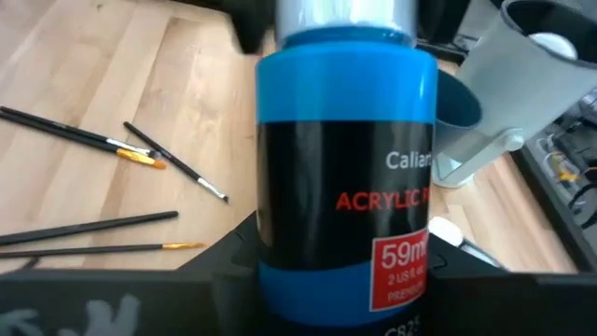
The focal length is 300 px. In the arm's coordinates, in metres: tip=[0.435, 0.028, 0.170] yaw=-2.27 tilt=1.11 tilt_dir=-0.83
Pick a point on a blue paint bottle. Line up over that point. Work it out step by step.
Blue paint bottle: pixel (345, 159)
Where the gripper would land: (325, 221)
Offset right in the picture: about -0.015 m, ignoring height (the point only appears right of the landing spot because of the viewpoint)
Offset up in the picture: about -0.021 m, ignoring height (the point only appears above the landing spot because of the viewpoint)
Picture right, in the arm's axes = (cos(yaw), sin(yaw)) = (cos(-2.27), sin(-2.27)) = (-0.644, -0.765)
Picture up, in the arm's axes = (-sin(yaw), cos(yaw)) = (0.765, -0.644)
Move = offset right * picture right + offset up * picture up = -0.015 * (-0.644, -0.765) + (-0.021) * (0.765, -0.644) = (-0.006, 0.025) m
Target = tip + move = (0.435, 0.028) + (-0.006, 0.025) = (0.429, 0.053) m
Length of the move = sqrt((-0.006)^2 + 0.025^2) = 0.026 m
Already lined up (within 0.02 m)? 0.026 >= 0.02, so no
